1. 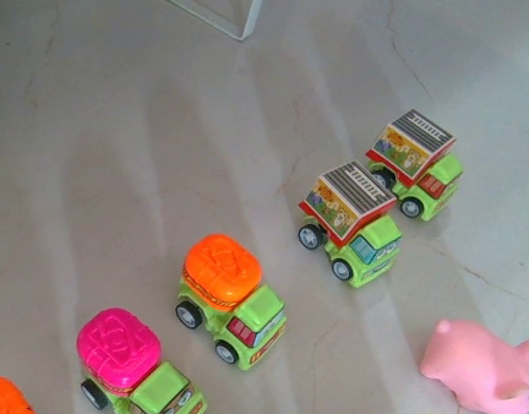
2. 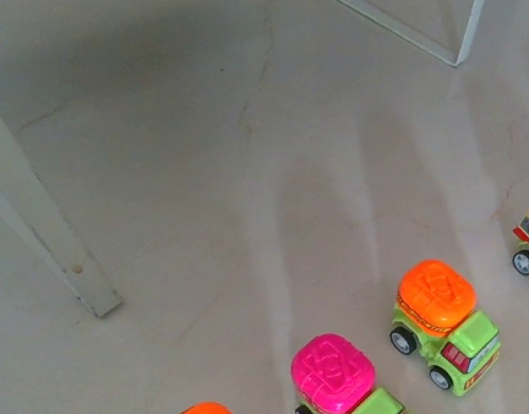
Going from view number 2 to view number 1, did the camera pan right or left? right
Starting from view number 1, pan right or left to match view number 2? left
